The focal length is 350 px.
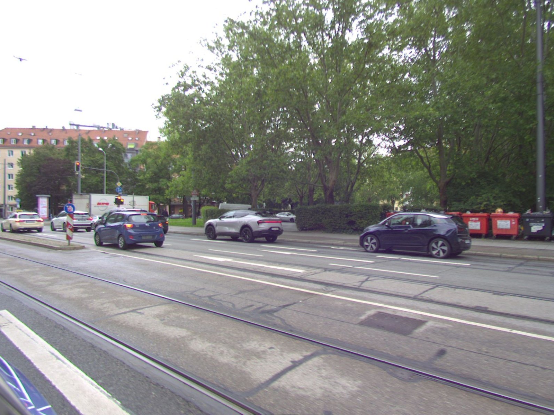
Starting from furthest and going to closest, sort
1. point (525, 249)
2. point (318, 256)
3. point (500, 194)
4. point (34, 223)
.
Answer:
point (34, 223) > point (500, 194) > point (525, 249) > point (318, 256)

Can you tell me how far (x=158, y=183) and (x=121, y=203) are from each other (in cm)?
3277

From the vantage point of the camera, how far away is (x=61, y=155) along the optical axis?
260 ft

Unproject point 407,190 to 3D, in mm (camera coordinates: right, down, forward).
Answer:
(29558, -3811, 77343)

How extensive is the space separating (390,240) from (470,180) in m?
10.9

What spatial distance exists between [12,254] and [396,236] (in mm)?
13623

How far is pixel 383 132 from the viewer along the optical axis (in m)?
16.5

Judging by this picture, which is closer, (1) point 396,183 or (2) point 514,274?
(2) point 514,274

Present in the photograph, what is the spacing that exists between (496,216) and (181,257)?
15.1 metres

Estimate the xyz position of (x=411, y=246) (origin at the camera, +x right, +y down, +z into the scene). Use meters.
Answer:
(4.82, 1.36, 12.23)

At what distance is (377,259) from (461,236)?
2.91 m

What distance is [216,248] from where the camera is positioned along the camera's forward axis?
47.7 feet

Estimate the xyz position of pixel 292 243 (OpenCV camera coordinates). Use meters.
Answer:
(0.82, 1.78, 17.65)

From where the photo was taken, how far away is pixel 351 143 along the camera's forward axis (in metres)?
21.0

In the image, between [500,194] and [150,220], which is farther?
[500,194]

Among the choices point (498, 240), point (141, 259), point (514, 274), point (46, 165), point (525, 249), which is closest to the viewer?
point (514, 274)

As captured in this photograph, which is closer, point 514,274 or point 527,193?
point 514,274

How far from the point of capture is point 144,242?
13655 mm

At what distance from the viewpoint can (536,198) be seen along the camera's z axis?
19.7 m

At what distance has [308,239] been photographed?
1881cm

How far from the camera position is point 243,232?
57.3ft

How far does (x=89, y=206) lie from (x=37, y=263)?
105 ft

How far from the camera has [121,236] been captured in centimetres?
1371
